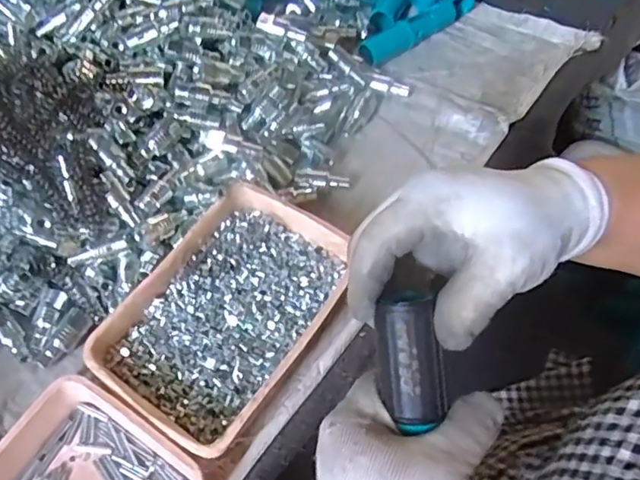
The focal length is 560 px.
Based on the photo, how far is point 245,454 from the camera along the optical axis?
0.405m

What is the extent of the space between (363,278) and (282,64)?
36.5 centimetres

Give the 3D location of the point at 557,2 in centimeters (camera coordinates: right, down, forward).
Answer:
(27.8, -27.9, 68.5)

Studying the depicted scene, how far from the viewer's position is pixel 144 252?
18.37 inches

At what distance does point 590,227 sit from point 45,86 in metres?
0.437

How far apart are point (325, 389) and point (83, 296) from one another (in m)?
0.219

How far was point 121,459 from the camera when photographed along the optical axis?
403 millimetres

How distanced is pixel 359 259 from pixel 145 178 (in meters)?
0.283

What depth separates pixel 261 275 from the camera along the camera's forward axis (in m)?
0.474

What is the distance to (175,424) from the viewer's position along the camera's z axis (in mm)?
403

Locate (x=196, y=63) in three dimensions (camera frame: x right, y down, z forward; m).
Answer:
(-0.118, -0.169, 0.531)

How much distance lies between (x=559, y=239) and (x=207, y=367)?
0.267m

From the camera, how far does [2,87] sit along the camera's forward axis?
465 millimetres

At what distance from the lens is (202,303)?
0.462 m

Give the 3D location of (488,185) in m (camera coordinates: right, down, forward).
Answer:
(0.085, -0.028, 0.294)

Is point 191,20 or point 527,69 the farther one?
point 527,69

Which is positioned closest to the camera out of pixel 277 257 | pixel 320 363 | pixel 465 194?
pixel 465 194

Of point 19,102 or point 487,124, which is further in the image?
point 487,124

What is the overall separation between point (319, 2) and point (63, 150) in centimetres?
37.3

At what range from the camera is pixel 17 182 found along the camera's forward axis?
1.476 feet

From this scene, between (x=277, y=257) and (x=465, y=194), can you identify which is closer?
(x=465, y=194)

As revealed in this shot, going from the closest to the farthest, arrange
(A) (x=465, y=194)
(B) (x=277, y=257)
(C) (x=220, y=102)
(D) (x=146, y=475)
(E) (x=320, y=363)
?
(A) (x=465, y=194) < (D) (x=146, y=475) < (E) (x=320, y=363) < (B) (x=277, y=257) < (C) (x=220, y=102)

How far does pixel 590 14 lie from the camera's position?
2.211 ft
